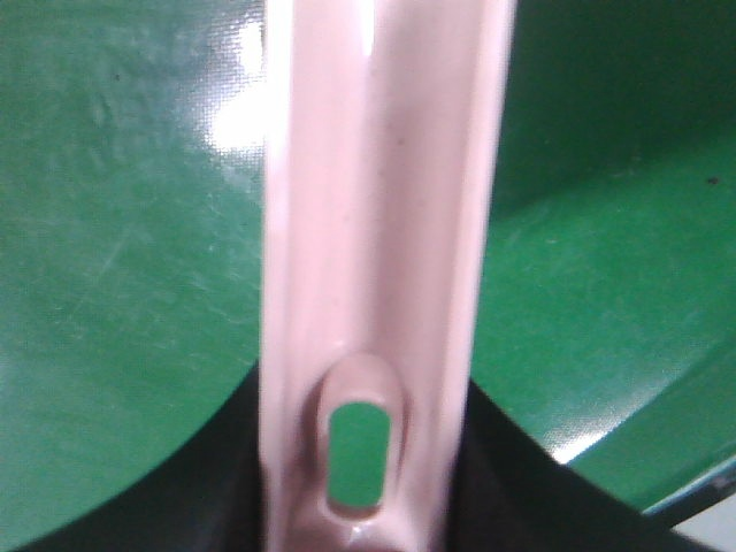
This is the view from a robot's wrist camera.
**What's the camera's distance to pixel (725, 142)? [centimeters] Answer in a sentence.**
Pixel (725, 142) sits 14.8 cm from the camera.

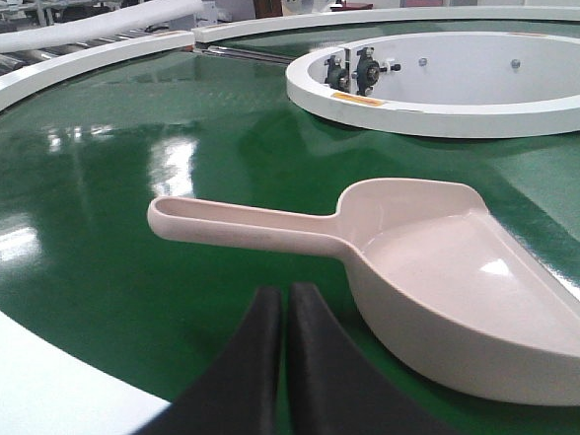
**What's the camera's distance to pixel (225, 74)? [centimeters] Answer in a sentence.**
Pixel (225, 74) sits 102.1 cm from the camera.

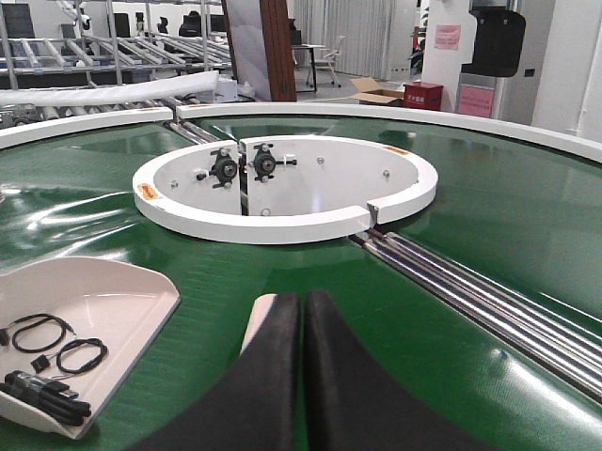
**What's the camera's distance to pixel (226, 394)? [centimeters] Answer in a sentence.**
Pixel (226, 394) sits 7.7 cm from the camera.

